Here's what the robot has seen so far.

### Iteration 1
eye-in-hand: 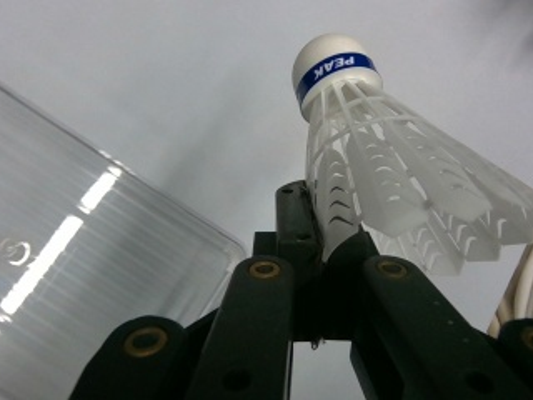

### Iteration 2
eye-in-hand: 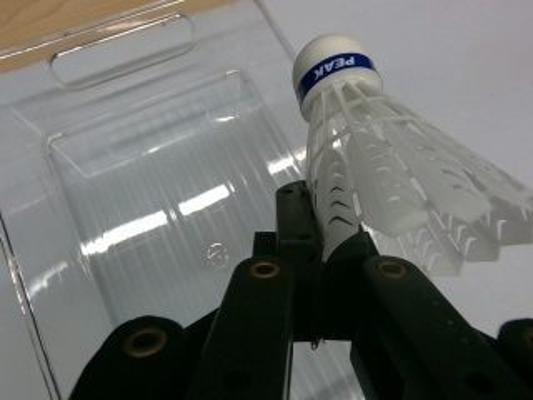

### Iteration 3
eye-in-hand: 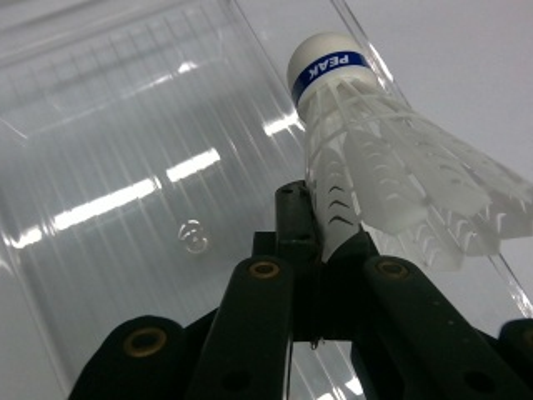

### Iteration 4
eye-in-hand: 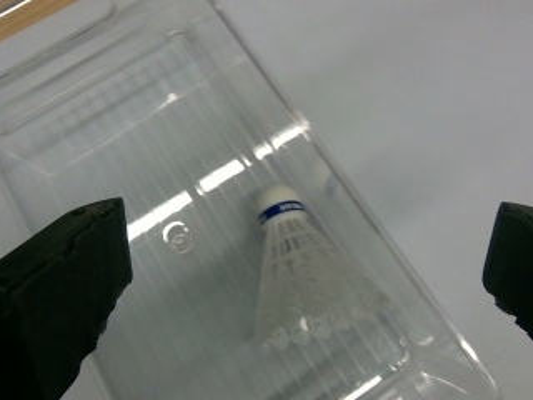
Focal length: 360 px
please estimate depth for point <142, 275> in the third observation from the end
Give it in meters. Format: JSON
{"estimate_m": 0.228}
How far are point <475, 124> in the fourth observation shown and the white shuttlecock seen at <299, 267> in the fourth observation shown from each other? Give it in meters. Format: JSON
{"estimate_m": 0.141}
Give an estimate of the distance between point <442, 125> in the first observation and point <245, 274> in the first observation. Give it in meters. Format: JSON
{"estimate_m": 0.279}
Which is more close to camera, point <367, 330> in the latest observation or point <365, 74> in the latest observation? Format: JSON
{"estimate": "point <367, 330> in the latest observation"}
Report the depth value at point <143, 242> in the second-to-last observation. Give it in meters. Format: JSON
{"estimate_m": 0.172}
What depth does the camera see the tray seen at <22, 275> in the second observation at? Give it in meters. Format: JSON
{"estimate_m": 0.224}
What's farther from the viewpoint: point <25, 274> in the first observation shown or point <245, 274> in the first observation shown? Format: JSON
{"estimate": "point <25, 274> in the first observation shown"}
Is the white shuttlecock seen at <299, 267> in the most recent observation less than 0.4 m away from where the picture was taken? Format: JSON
{"estimate": true}
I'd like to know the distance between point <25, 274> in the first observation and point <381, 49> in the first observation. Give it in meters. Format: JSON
{"estimate_m": 0.314}
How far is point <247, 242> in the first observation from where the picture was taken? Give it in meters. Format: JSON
{"estimate_m": 0.260}
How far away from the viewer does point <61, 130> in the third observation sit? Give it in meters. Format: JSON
{"estimate_m": 0.180}
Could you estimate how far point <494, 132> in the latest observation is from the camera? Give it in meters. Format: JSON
{"estimate_m": 0.218}
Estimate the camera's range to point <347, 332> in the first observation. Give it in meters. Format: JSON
{"estimate_m": 0.084}
